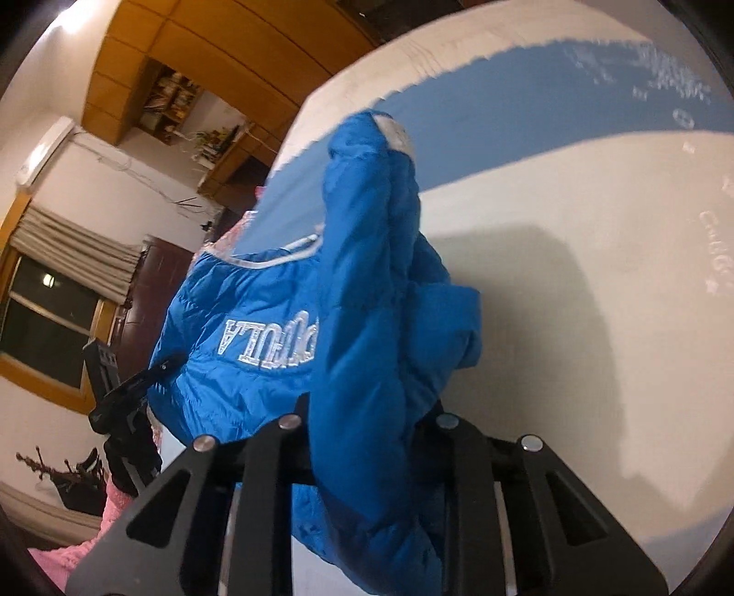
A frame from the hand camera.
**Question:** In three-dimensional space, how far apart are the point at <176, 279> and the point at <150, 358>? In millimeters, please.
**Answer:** about 778 mm

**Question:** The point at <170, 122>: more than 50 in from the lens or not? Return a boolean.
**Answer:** true

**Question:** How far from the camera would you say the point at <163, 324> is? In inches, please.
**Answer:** about 81.3 in

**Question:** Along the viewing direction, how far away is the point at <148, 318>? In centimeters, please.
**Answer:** about 196.3 cm

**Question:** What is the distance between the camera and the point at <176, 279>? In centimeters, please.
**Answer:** about 220.9 cm

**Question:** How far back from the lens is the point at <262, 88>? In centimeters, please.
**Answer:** about 146.9 cm

